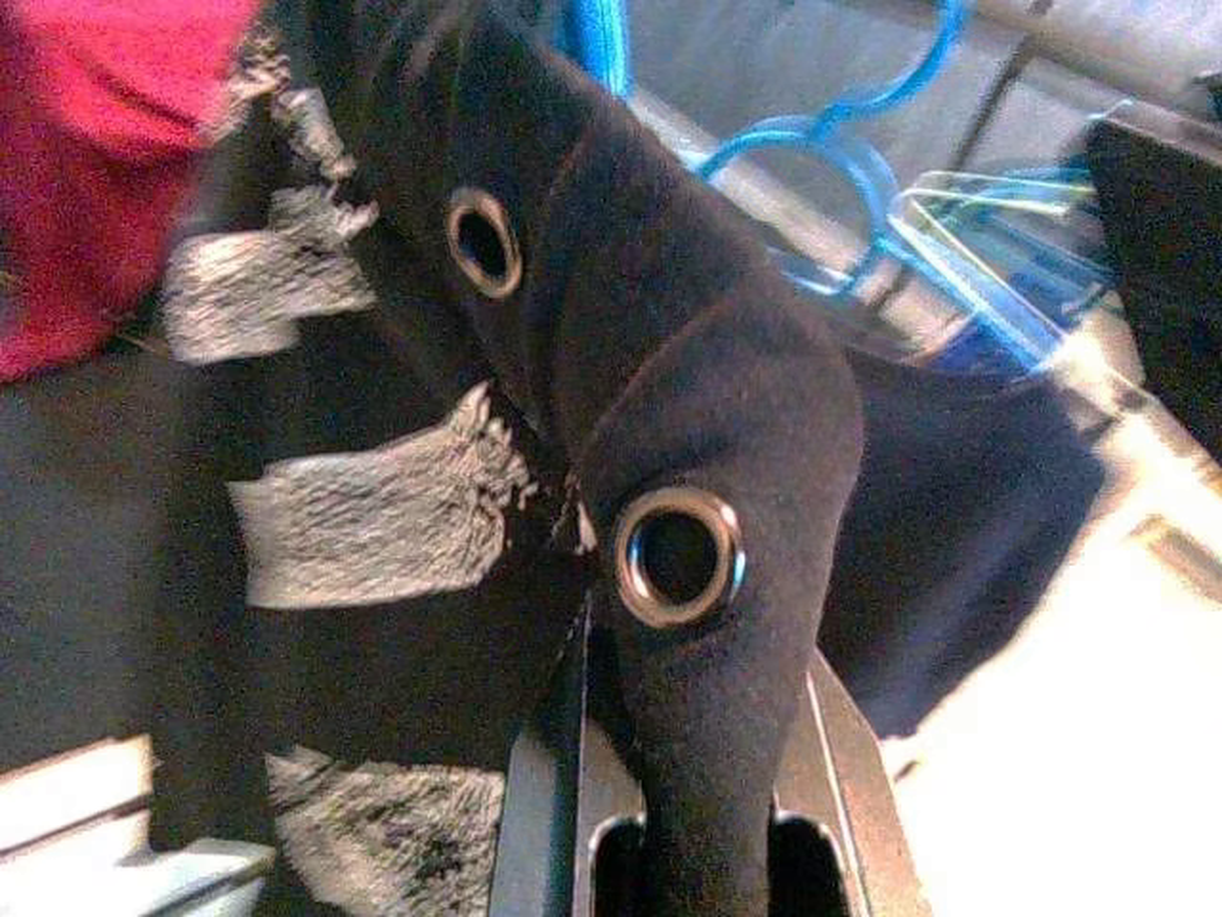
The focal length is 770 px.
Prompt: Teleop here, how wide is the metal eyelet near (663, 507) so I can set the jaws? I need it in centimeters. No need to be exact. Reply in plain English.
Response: I'd estimate 1 centimetre.

